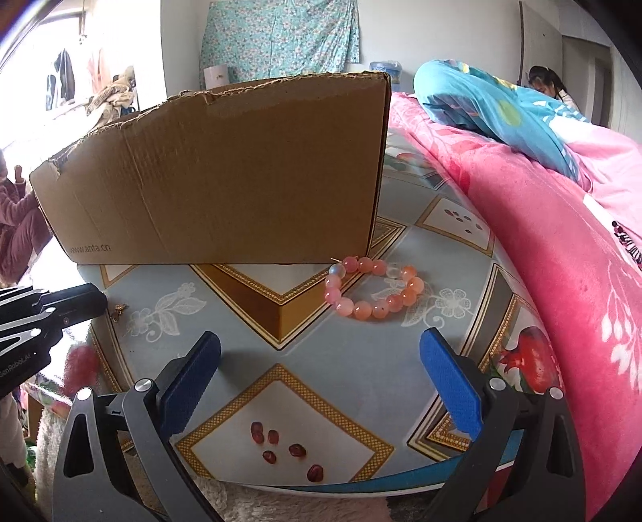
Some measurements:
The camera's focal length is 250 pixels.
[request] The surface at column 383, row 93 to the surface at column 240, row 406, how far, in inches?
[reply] Approximately 6.0 inches.
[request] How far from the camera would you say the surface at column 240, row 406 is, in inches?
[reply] Close to 3.7 inches.
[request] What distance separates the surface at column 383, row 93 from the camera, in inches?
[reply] The camera is 3.4 inches from the surface at column 383, row 93.
